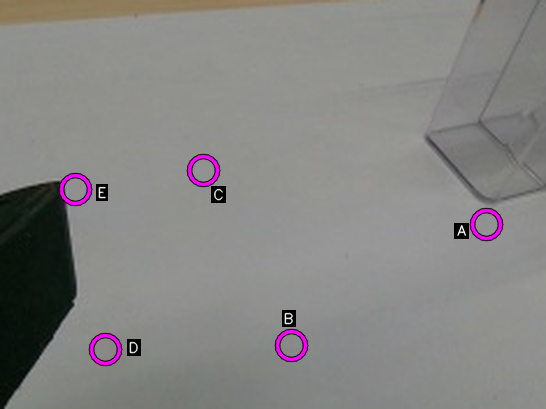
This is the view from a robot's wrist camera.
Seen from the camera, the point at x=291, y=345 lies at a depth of 197 mm.
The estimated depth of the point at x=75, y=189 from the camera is 239 mm.
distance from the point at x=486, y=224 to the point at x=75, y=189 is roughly 201 mm
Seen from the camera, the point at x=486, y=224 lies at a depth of 251 mm.
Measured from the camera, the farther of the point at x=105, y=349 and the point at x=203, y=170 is the point at x=203, y=170.
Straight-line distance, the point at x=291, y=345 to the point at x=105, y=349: 69 mm.
